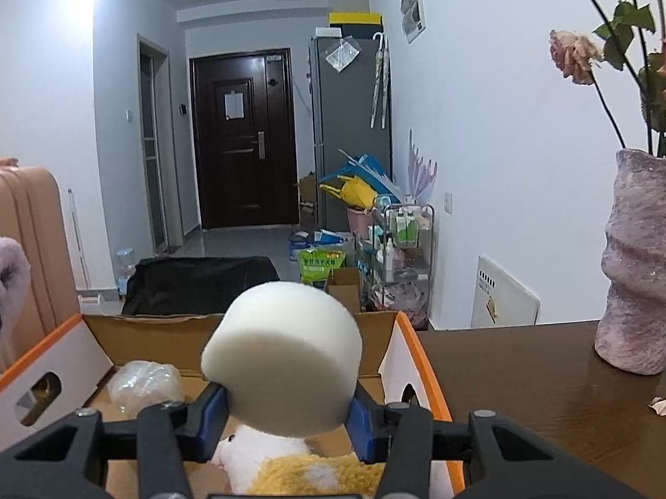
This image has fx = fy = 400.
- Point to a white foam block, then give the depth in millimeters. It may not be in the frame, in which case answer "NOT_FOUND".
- (x=285, y=352), 116 mm
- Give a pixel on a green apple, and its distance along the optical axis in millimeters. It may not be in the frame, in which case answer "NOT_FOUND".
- NOT_FOUND
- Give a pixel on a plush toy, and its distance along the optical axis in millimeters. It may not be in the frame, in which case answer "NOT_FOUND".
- (x=285, y=469), 198 mm
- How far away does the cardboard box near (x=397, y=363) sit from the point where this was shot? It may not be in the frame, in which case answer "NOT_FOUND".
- 323 mm
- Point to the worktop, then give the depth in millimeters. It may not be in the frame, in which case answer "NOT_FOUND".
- (x=551, y=416), 285 mm
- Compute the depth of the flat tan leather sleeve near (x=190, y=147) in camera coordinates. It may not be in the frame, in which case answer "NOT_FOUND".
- NOT_FOUND
